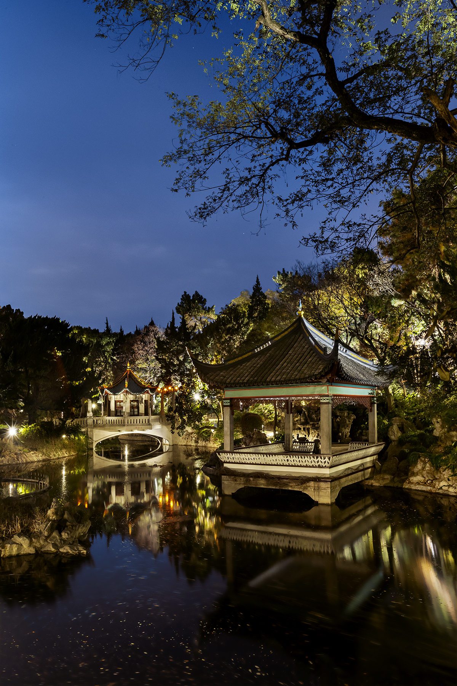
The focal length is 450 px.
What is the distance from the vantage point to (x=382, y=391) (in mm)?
21047

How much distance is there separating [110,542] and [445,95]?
423 inches

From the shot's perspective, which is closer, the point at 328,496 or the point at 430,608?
the point at 430,608

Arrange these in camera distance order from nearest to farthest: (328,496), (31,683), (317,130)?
(31,683) < (317,130) < (328,496)

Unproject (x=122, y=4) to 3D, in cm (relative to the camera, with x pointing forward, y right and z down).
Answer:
(608, -143, -459)

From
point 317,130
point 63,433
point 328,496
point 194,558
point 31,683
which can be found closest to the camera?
point 31,683

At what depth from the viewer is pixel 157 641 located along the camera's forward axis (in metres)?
6.06

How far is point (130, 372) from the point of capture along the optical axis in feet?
113

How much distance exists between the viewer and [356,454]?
15.3 metres

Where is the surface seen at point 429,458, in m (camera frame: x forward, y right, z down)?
(15.56, 6.97, 4.00)

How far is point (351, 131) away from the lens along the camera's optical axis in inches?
291

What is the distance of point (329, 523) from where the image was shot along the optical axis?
38.7ft

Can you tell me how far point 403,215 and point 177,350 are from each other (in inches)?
817

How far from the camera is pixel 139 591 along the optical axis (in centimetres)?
782

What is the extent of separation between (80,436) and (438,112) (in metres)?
28.4

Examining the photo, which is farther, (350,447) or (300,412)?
(300,412)

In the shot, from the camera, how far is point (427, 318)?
14352 mm

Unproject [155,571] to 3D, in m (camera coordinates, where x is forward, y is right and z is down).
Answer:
(8.72, -1.41, 4.44)

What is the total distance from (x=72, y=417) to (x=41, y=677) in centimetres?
2728

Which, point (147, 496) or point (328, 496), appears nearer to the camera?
point (328, 496)

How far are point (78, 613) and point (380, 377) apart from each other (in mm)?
13272

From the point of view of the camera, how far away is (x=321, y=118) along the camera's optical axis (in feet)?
23.6

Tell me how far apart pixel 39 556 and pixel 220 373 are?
7.78m
